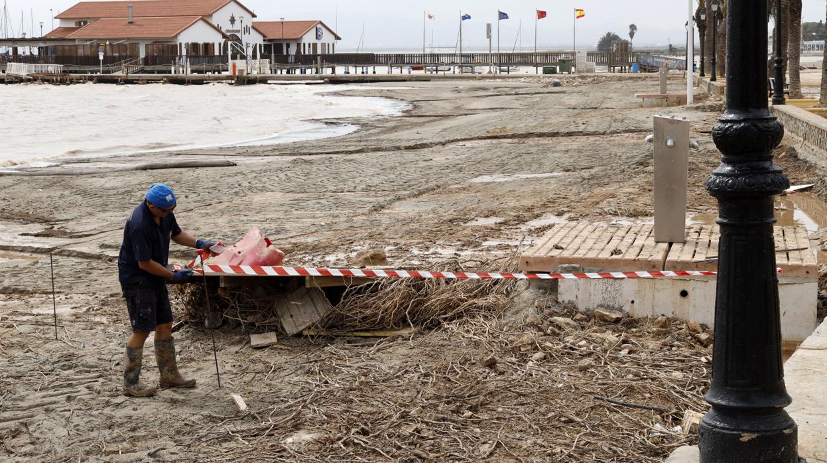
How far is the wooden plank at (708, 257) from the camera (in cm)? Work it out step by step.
Edges: (715, 225), (695, 263)
True size ≈ 35.9 cm
Size in the image = √((715 − 695)² + (263 − 225)²) = 43 px
Focal length ≈ 910 px
Depth = focal length × true size ÷ size in the image = 910 × 35.9 ÷ 43 = 759.7 cm
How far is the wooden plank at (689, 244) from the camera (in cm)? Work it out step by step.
Edges: (696, 225), (684, 261)
True size ≈ 31.2 cm
Size in the image = √((696 − 684)² + (261 − 225)²) = 38 px
Depth = focal length × true size ÷ size in the image = 910 × 31.2 ÷ 38 = 747.2 cm
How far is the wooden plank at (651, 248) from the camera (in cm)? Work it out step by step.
Edges: (649, 225), (649, 270)
True size ≈ 35.4 cm
Size in the image = 270 − 225 = 45 px
Depth = focal length × true size ÷ size in the image = 910 × 35.4 ÷ 45 = 715.9 cm
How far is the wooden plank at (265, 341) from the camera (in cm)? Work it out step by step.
Edges: (249, 342), (277, 339)
True size ≈ 22.9 cm
Size in the image = √((277 − 249)² + (342 − 339)²) = 28 px
Depth = focal length × true size ÷ size in the image = 910 × 22.9 ÷ 28 = 744.2 cm
